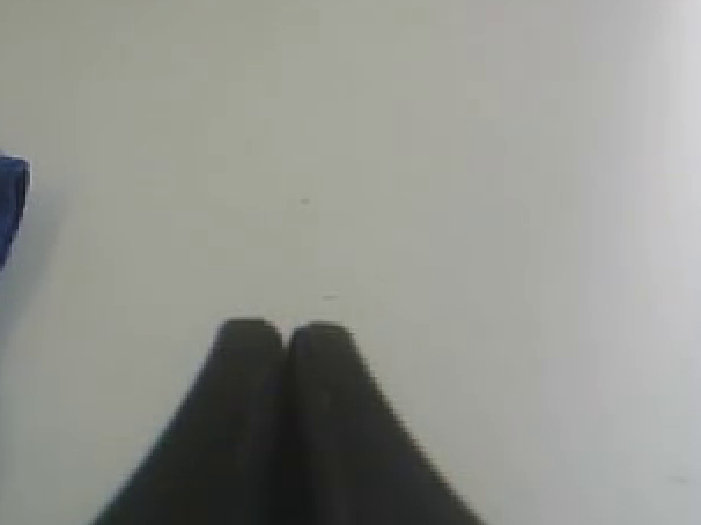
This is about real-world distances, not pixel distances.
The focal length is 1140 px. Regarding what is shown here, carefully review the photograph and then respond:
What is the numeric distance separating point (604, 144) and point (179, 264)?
168 mm

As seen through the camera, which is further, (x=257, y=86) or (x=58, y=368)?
(x=257, y=86)

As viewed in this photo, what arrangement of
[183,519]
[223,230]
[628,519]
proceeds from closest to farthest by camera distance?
[183,519], [628,519], [223,230]

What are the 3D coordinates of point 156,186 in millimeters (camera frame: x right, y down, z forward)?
(-70, -27, 409)

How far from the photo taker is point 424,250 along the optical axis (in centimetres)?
38.7

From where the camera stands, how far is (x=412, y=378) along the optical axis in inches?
13.60

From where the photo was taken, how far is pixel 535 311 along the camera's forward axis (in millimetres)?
367

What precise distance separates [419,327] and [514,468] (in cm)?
5.6

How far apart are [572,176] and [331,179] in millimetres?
87

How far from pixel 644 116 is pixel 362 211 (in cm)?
12.5

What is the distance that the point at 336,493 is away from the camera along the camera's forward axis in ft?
0.283

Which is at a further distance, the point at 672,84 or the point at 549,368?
the point at 672,84

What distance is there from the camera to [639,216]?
0.404m

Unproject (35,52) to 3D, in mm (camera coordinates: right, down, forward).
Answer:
(-135, -90, 476)

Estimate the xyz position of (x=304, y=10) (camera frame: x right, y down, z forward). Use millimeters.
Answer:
(-21, -114, 506)

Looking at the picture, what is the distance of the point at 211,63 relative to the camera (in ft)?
1.549

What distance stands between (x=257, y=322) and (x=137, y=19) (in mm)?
407

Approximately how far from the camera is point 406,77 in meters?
0.465

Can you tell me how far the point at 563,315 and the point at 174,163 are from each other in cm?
15.1

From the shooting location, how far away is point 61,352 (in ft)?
1.145

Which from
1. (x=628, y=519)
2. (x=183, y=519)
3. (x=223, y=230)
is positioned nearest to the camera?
(x=183, y=519)

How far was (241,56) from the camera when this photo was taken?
47.6cm

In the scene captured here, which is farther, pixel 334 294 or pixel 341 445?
pixel 334 294
